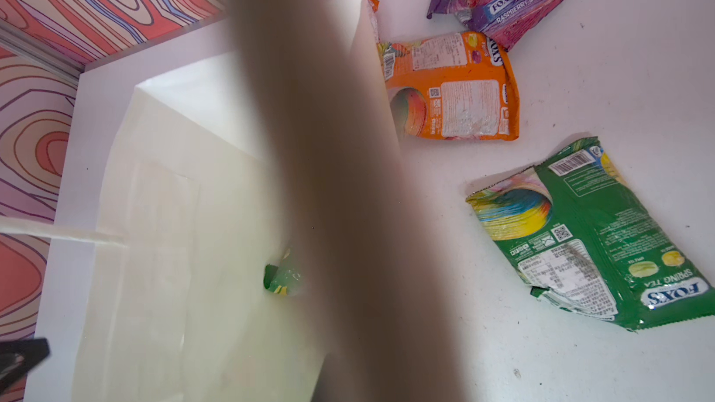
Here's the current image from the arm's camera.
Measured sideways from the fingers, the position of the green pouch at (576, 233) is 21.5 cm right.
In the gripper's frame, the orange pouch at (451, 84) sits relative to its pointing line, up or down, at 4.9 cm up.
Lining my fingers up with the orange pouch at (451, 84) takes a sideways move of 13.1 cm right.
To be level with the orange pouch at (451, 84), the gripper must still advance 28.2 cm.
